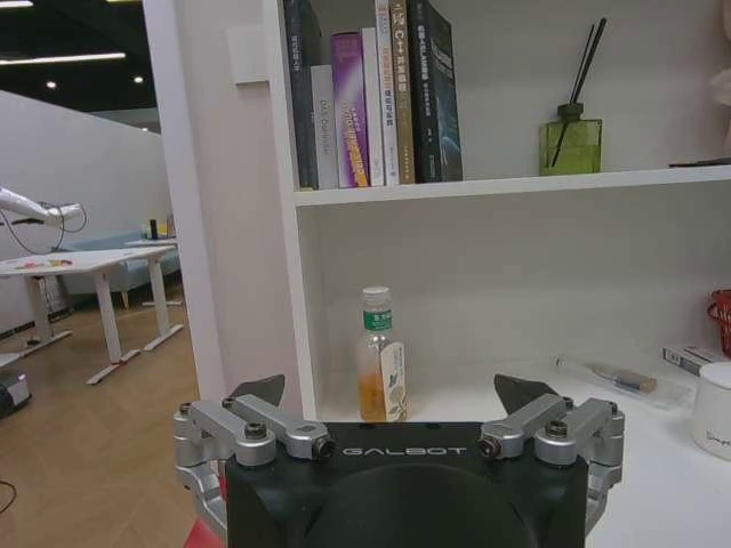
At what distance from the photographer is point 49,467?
1.962 meters

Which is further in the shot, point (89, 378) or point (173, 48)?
point (89, 378)

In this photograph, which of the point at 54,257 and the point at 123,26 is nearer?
the point at 54,257

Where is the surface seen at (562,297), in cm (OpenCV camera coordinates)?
(36.5, 3.1, 84.1)

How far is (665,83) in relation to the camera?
76.4 centimetres

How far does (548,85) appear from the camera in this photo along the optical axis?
2.505 feet

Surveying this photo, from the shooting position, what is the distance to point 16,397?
2.524 m

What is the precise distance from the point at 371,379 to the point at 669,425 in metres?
0.410

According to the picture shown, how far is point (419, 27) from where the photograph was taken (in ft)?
1.888

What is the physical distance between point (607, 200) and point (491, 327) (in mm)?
307

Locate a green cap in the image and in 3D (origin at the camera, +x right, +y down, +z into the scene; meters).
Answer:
(377,320), at (0.014, 0.055, 0.624)

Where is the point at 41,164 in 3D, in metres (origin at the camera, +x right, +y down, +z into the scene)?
(-3.100, -1.104, 4.242)

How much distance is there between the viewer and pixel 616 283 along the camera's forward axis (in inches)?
32.89

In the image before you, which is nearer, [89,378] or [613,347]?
[613,347]

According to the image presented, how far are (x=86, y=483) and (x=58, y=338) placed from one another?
2.518 m

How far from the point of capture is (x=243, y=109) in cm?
77.7

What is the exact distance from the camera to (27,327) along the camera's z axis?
4152 mm

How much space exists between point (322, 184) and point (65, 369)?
3.302 meters
